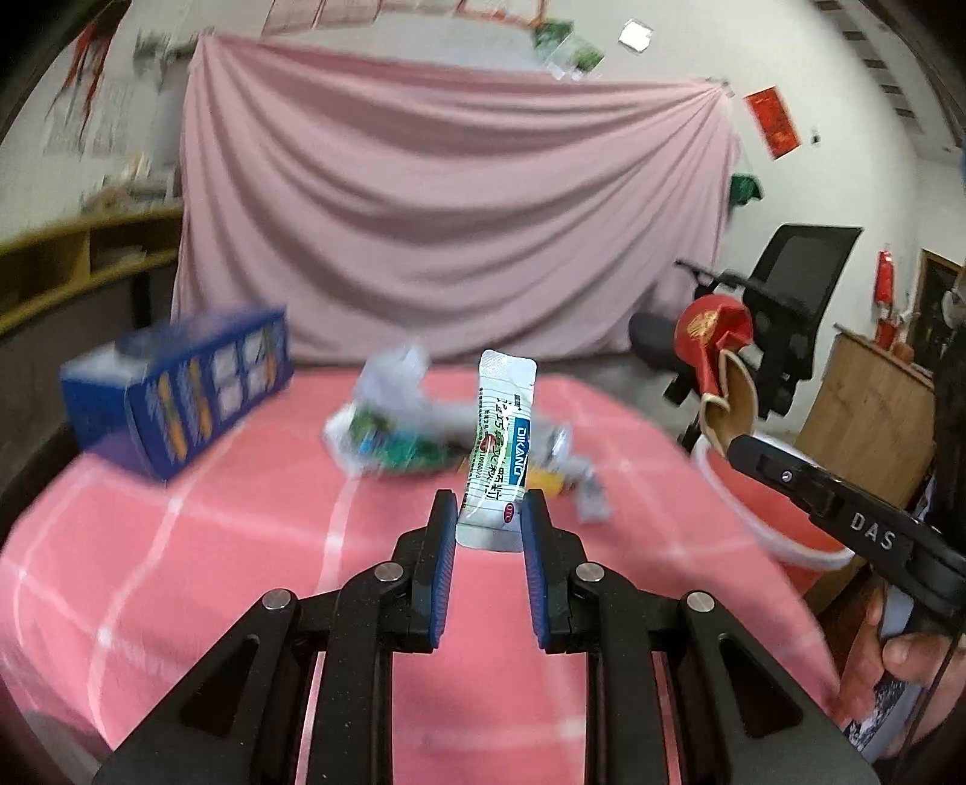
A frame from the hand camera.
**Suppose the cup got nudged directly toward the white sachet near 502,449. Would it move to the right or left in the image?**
left

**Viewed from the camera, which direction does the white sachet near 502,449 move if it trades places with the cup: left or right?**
right

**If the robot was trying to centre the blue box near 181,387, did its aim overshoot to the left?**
no

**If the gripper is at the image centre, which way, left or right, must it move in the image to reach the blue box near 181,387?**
left

